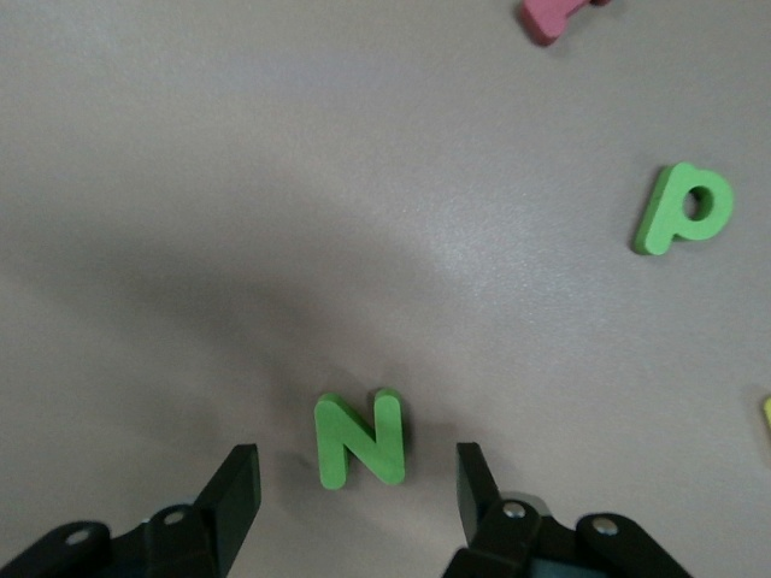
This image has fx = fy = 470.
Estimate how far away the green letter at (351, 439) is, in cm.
16.0
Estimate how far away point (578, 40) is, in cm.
15.8
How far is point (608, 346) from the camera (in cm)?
16.5
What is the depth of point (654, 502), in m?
0.17
